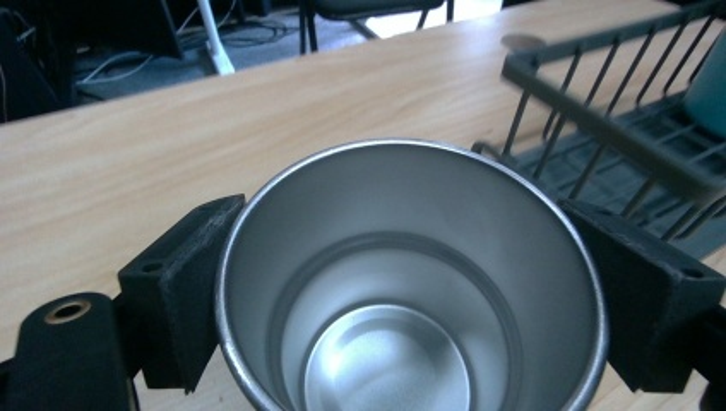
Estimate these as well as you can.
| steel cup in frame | Yes. |
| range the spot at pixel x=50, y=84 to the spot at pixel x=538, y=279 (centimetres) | 164.3 |
